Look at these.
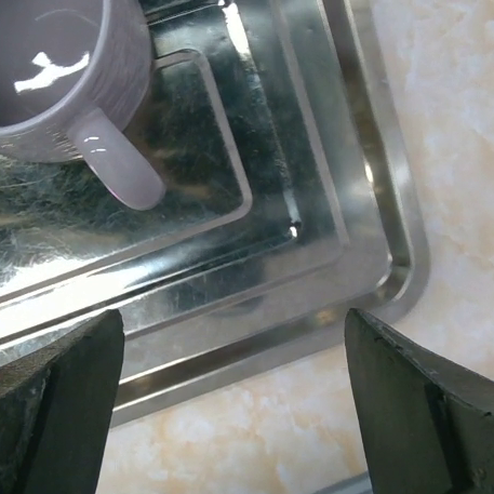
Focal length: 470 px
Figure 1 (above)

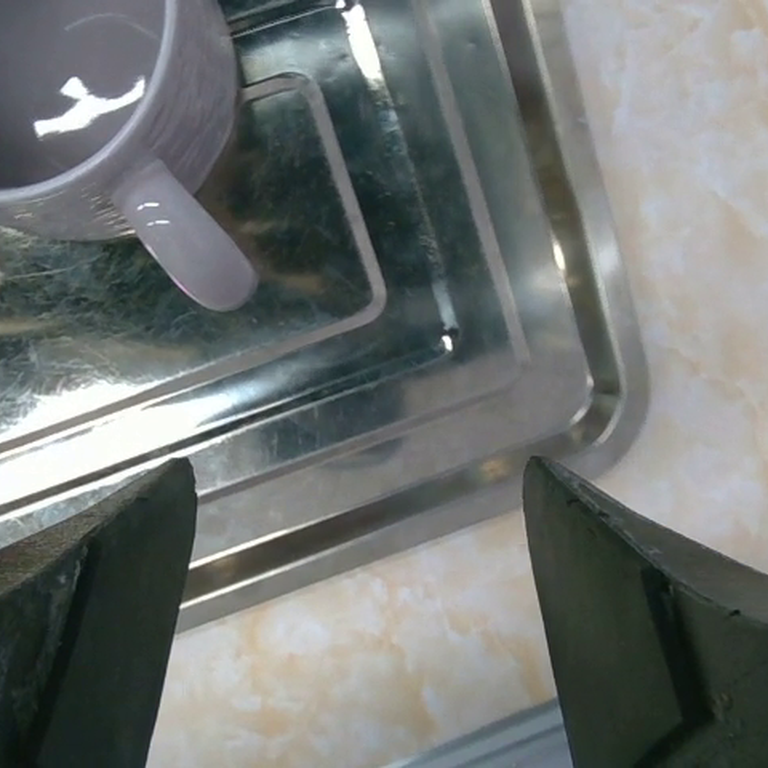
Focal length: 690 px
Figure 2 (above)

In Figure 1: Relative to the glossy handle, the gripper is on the right.
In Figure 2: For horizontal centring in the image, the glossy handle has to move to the right.
